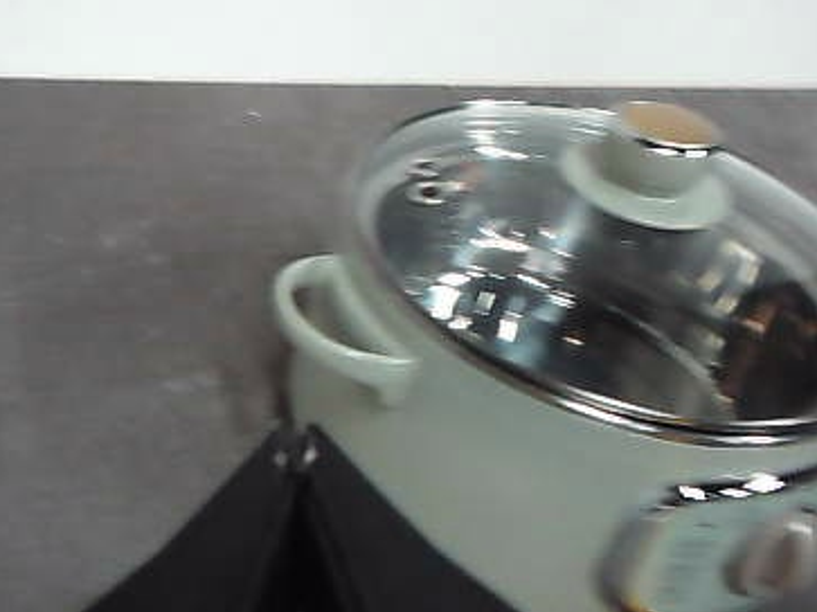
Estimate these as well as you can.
### In a left-right mirrored copy of this photo, which side shows the round knob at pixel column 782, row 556, right or left?
[1] left [2] right
1

### A curtain is raised over the photo from its bottom edge. Which of the round knob or the lid gets covered first?
[1] the lid [2] the round knob
2

### If you scatter-plot the objects' pixel coordinates on matplotlib's default y-up axes without inverting them, which of the lid or the round knob is plotted lower?
[1] the round knob [2] the lid
2

